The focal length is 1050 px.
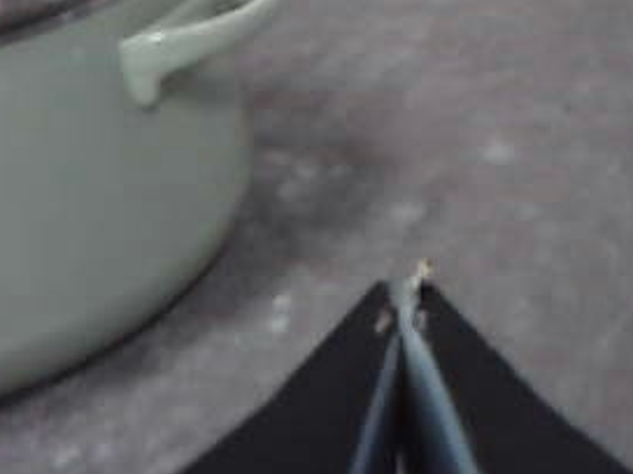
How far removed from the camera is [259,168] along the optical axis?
0.51m

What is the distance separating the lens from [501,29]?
0.63m

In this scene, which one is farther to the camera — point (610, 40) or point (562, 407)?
point (610, 40)

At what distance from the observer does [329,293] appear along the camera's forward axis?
1.367 ft

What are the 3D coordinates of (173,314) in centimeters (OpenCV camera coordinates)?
(-5.5, 2.9, 41.9)

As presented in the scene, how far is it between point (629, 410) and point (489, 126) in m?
0.21

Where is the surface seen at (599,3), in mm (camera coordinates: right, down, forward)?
(178, -146, 638)

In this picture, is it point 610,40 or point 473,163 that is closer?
point 473,163

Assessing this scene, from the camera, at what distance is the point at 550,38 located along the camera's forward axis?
602 mm

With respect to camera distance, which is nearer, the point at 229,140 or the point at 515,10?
the point at 229,140

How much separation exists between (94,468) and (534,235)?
191 mm

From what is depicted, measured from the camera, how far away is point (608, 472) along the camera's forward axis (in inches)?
3.43

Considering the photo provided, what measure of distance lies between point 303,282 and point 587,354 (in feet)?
0.39

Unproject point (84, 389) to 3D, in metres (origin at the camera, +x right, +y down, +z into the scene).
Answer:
(-0.081, 0.053, 0.388)

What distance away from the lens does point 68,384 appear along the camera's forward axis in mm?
392

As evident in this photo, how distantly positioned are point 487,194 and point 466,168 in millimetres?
26

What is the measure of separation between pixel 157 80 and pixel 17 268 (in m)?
0.07

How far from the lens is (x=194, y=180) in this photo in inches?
15.13

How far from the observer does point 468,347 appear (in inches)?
4.31

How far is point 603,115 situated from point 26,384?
0.30 m

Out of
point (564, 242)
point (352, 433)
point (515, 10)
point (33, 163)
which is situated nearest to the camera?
point (352, 433)

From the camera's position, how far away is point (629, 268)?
0.40m

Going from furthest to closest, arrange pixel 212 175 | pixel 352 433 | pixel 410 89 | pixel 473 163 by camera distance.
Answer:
pixel 410 89 > pixel 473 163 > pixel 212 175 > pixel 352 433
